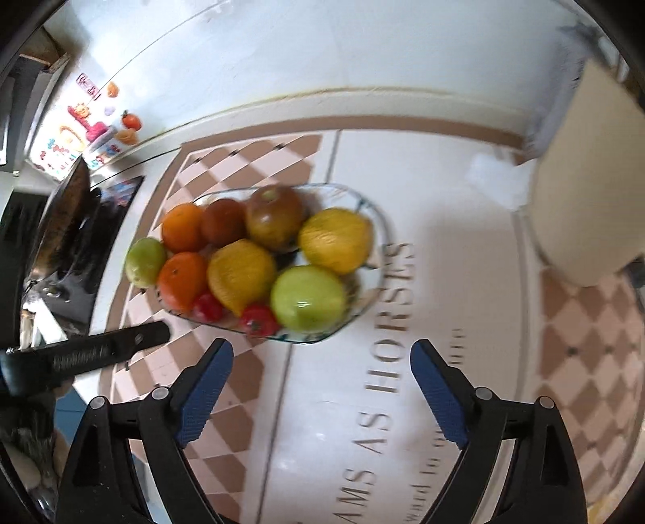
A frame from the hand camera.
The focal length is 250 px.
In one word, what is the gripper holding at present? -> Nothing
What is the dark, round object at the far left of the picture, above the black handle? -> A pan.
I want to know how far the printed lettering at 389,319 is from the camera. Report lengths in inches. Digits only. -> 8.4
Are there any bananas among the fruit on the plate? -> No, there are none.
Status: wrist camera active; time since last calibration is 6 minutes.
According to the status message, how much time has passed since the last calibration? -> 6 minutes
